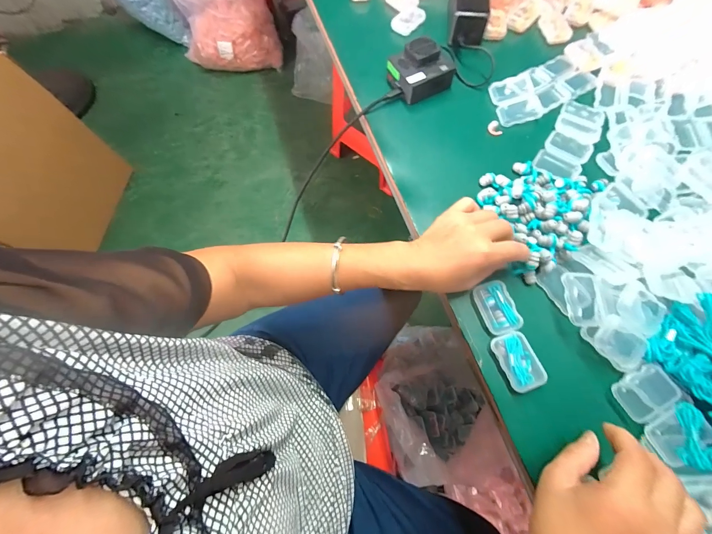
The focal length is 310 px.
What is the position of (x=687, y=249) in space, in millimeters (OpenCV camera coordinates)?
(350, -19, 326)

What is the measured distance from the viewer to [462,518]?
49.7 centimetres

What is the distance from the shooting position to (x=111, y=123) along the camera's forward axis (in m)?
1.45

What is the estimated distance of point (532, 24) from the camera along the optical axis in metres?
0.50

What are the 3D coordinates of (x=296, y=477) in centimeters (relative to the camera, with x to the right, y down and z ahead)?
(-6.0, 21.2, 31.1)

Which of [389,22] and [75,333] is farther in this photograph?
[389,22]

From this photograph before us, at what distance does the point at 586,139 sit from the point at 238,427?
531 millimetres

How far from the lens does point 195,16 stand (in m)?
1.45

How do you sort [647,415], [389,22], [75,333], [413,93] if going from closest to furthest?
[75,333], [647,415], [413,93], [389,22]

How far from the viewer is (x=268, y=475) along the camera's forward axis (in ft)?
0.87

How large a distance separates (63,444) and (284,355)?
10.96 inches

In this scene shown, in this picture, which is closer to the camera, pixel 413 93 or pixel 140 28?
pixel 413 93

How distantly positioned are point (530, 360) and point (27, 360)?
0.39 metres

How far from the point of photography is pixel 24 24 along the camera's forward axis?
1.73 m

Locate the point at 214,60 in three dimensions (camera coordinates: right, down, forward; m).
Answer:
(-0.690, -1.011, 1.507)

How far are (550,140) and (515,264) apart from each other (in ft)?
0.65

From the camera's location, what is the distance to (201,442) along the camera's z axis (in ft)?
0.74

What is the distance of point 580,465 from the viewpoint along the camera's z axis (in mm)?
245

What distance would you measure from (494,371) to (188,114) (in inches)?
70.56

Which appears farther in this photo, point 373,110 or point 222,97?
point 222,97

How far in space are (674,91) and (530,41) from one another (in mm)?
216

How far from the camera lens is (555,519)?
0.22m

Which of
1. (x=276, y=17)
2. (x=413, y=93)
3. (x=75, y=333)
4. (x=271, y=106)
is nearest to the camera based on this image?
(x=75, y=333)
